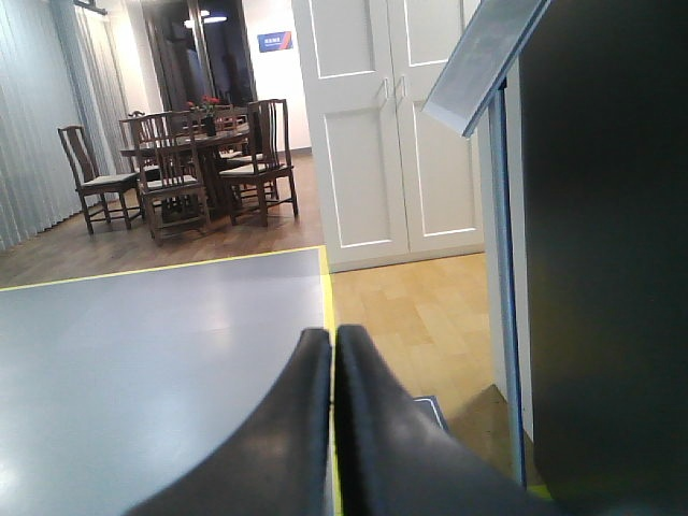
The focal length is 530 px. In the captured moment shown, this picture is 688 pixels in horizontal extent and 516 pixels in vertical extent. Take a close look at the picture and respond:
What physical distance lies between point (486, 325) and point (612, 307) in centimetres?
123.0

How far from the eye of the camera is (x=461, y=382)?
1.758m

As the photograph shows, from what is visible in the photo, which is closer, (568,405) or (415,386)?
(568,405)

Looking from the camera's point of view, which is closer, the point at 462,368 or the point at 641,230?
the point at 641,230

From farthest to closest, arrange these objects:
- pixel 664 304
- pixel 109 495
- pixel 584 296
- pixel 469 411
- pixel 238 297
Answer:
pixel 238 297, pixel 469 411, pixel 109 495, pixel 584 296, pixel 664 304

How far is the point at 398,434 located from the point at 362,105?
2560mm

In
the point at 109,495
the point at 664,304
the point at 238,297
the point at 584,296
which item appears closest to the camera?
the point at 664,304

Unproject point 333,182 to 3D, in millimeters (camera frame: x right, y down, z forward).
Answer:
(22, -287, 2652)

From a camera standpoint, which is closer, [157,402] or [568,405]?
[568,405]

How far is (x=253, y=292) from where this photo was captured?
2451 millimetres

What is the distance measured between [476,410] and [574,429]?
1.927ft

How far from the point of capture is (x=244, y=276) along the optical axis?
106.52 inches

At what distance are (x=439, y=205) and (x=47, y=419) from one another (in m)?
1.920

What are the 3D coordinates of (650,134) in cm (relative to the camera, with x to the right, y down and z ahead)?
(41.5, -13.6, 68.8)

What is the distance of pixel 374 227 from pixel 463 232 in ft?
1.517

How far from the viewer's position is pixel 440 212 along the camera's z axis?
2.712 m

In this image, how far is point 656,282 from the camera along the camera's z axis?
0.724 metres

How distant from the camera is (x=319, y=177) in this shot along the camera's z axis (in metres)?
2.650

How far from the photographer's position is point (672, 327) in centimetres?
70.2

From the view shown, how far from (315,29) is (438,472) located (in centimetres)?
257.2

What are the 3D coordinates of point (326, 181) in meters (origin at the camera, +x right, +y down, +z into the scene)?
(-0.016, -0.292, 2.647)

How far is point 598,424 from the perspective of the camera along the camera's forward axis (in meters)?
0.965

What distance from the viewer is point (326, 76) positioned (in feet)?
8.186
